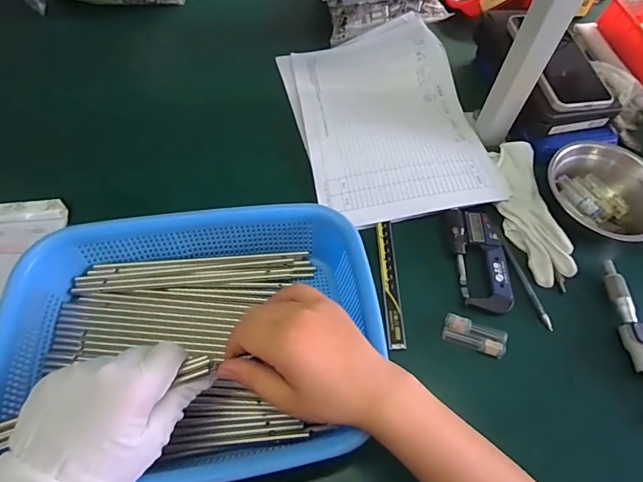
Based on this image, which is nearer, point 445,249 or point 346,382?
point 346,382

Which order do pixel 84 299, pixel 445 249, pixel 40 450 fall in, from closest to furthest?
pixel 40 450 → pixel 84 299 → pixel 445 249

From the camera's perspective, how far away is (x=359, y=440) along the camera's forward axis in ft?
1.035

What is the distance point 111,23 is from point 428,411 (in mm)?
706

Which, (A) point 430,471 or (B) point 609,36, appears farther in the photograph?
(B) point 609,36

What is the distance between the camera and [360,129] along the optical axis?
0.532m

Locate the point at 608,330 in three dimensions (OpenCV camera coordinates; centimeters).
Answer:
(27.7, 8.5, 42.0)

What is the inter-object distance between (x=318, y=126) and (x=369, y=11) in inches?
7.76

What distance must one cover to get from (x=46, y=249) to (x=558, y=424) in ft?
1.521

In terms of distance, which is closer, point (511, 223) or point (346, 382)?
point (346, 382)

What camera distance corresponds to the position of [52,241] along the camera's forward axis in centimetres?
37.5

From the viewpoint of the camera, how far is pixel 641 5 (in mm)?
605

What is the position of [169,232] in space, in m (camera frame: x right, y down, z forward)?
(-0.138, -0.009, 0.407)

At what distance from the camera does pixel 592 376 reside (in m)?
0.404

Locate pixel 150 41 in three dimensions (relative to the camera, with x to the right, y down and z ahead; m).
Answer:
(-0.278, -0.327, 0.706)

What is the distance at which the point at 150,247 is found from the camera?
0.416 metres

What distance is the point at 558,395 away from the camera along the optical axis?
40.3 centimetres

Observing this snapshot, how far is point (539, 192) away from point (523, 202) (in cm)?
4.2

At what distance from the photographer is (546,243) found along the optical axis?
1.485ft

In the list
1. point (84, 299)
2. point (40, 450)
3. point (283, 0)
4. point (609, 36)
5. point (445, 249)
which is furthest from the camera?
point (283, 0)

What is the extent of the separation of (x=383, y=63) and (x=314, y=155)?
0.186 m

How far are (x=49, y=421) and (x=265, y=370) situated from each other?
5.02 inches

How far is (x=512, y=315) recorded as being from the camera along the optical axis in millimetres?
436
